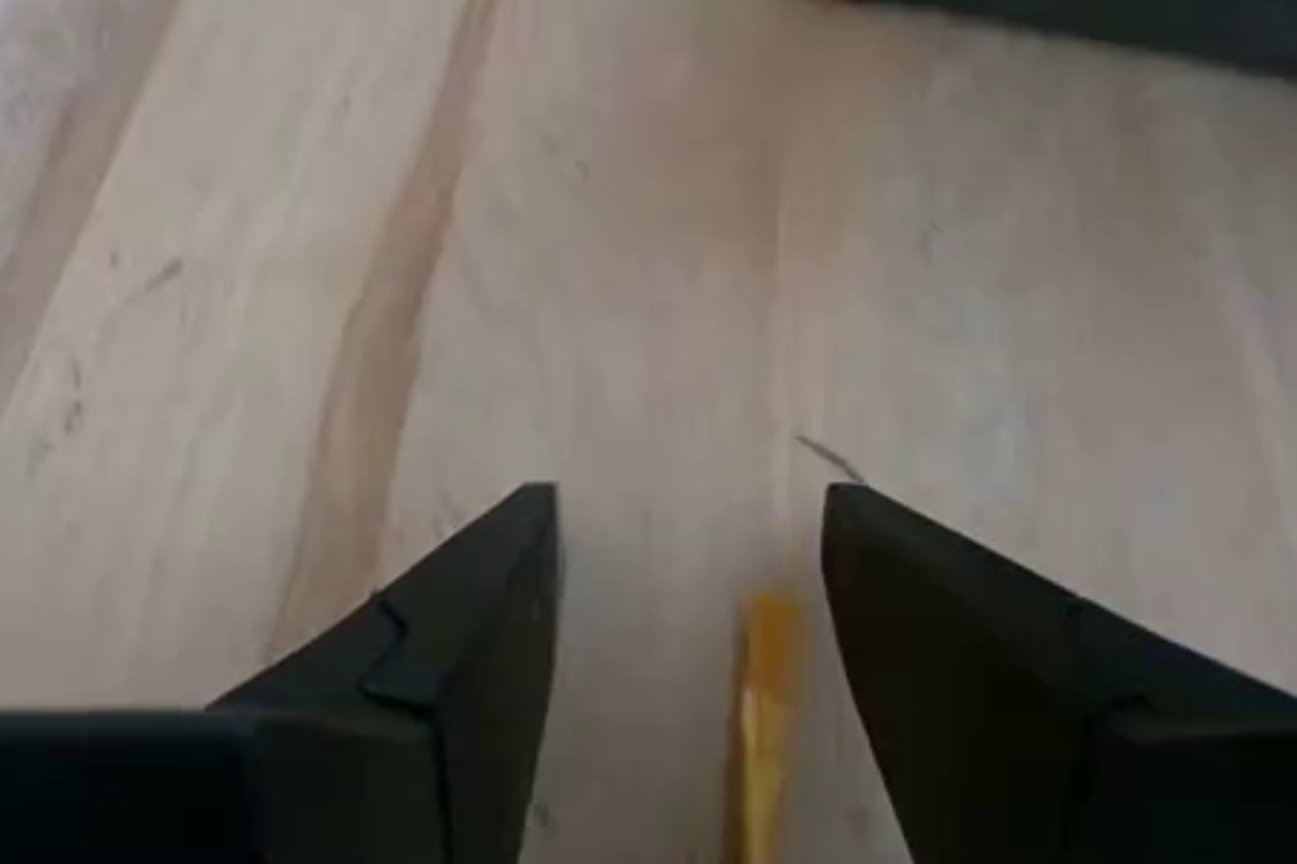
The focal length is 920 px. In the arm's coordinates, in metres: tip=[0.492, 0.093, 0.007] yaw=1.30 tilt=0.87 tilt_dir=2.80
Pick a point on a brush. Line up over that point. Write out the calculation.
Brush: at (767, 698)
Spot straight below the gripper: (685, 522)
Gap right in the picture ≈ 0.009 m
Gap up in the picture ≈ -0.019 m
Picture right, in the arm's axes = (cos(yaw), sin(yaw)) = (cos(1.30), sin(1.30)) = (0.267, 0.964)
Picture up, in the arm's axes = (-sin(yaw), cos(yaw)) = (-0.964, 0.267)
Move = gap right × picture right + gap up × picture up = 0.009 × (0.267, 0.964) + (-0.019) × (-0.964, 0.267) = (0.021, 0.004) m
New position = tip + move = (0.492, 0.093) + (0.021, 0.004) = (0.513, 0.097) m
Distance to move = √(0.021² + 0.004²) = 0.021 m
Lined up before the move (within 0.02 m)? 0.021 ≥ 0.02, so no
